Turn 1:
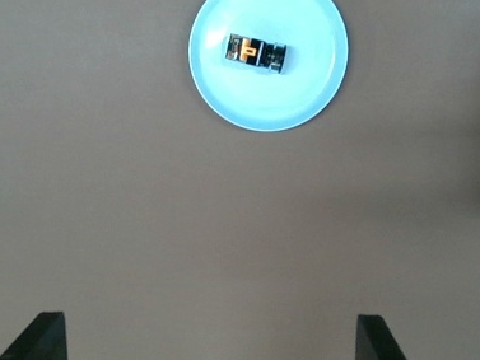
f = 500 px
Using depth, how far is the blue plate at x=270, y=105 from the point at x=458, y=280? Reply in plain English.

About 0.327 m apart.

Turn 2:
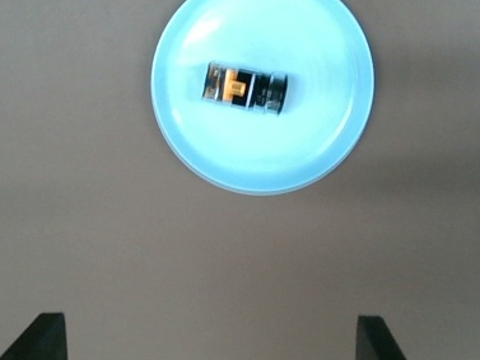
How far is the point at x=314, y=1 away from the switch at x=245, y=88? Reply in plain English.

Around 0.091 m, point to point.

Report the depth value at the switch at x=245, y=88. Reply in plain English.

It's about 0.390 m away.

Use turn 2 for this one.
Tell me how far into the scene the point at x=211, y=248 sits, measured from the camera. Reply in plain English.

Its depth is about 0.473 m.

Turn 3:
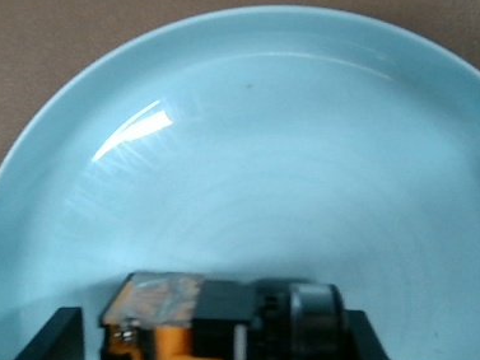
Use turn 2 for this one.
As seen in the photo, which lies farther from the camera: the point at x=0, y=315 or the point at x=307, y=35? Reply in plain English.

The point at x=0, y=315 is farther.

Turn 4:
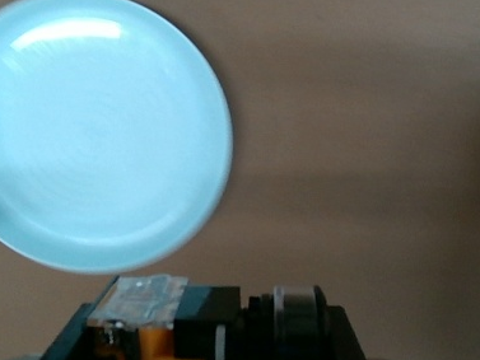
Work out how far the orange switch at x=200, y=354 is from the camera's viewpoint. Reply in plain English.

It's roughly 0.132 m from the lens.

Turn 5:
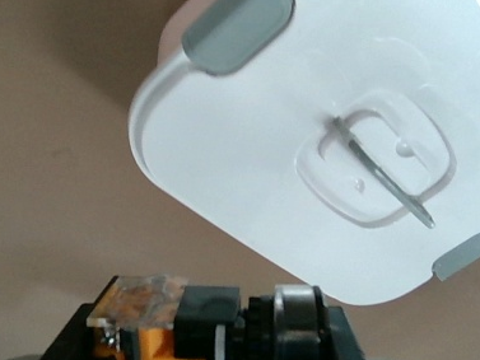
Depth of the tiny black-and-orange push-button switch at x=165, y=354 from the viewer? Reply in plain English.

It's 0.133 m away.

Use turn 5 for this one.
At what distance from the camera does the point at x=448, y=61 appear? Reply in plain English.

Approximately 0.303 m.

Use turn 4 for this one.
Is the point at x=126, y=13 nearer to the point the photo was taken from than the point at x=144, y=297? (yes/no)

No.

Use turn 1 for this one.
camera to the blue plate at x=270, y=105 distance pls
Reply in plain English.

Depth: 0.594 m.

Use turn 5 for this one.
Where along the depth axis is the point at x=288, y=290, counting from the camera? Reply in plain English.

Close to 0.150 m.

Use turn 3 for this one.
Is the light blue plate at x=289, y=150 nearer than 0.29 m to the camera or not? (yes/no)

Yes.

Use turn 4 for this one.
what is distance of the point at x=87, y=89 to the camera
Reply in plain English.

Around 0.321 m.

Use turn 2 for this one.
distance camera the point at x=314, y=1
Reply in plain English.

The depth is 0.392 m.

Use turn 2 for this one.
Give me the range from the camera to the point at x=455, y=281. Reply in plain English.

It's roughly 0.468 m from the lens.

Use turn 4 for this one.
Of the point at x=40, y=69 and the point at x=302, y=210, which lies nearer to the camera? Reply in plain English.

Pretty sure it's the point at x=40, y=69.

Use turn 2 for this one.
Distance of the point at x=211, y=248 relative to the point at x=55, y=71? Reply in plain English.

Best guess: 0.215 m.

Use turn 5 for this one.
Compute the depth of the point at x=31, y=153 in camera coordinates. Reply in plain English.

About 0.481 m.

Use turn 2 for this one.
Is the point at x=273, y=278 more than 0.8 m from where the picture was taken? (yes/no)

No.

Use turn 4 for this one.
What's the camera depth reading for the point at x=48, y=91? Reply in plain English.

0.320 m or so.

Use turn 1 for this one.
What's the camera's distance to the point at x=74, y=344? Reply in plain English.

Estimated at 0.695 m.

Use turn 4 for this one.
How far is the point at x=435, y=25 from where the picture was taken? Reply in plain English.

Somewhere near 0.328 m.

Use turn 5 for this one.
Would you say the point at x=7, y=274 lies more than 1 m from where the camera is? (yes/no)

No.

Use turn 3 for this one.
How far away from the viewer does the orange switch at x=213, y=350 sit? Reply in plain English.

That's 0.130 m.

